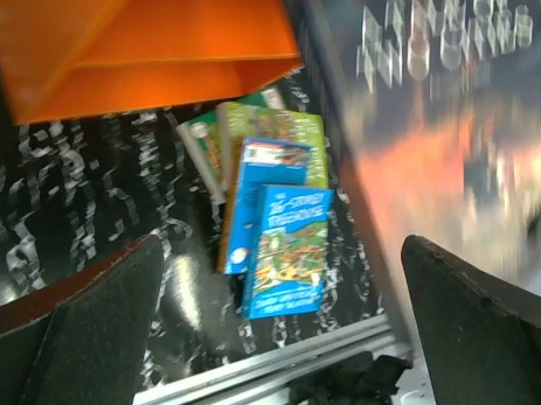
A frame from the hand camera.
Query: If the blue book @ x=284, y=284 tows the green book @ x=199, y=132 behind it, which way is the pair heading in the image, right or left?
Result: right
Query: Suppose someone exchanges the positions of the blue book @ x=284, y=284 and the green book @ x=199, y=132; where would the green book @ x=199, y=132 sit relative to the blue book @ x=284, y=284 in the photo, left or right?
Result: right
